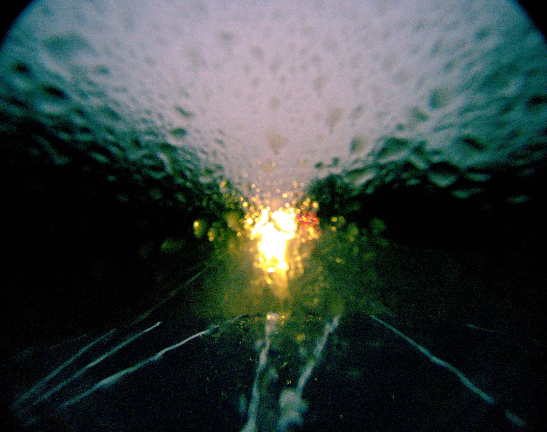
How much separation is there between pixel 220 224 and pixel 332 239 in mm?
17360

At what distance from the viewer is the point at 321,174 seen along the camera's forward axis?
44473mm

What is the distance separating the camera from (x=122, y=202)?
11.6 meters

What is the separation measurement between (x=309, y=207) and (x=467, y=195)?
47755 millimetres

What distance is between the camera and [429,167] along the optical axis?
14473 mm

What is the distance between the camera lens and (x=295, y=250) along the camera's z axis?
9.06 meters

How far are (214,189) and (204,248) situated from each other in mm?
32551

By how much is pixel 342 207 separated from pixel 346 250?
21.1 meters

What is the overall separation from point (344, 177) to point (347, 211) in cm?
1291

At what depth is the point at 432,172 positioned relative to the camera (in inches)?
546

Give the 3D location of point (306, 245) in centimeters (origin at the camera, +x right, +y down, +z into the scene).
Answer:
(174, 148, 1054)

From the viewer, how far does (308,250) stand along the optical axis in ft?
29.8

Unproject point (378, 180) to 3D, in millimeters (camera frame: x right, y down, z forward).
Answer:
(12875, -4681, 23902)

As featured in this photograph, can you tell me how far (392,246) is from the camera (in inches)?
359

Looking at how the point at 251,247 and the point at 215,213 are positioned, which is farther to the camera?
the point at 215,213

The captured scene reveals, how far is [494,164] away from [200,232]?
858 inches

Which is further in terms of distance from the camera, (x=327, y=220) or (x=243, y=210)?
(x=243, y=210)

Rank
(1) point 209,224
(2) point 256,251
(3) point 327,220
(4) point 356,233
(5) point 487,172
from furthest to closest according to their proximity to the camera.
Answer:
(3) point 327,220 > (1) point 209,224 > (4) point 356,233 > (5) point 487,172 > (2) point 256,251

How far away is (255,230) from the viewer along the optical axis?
23.4 m

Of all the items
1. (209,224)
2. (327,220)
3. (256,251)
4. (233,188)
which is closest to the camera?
(256,251)

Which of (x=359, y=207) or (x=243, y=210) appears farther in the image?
(x=243, y=210)

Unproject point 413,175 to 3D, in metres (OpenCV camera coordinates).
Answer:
(10.58, -3.27, 14.62)

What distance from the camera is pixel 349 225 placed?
23366 millimetres
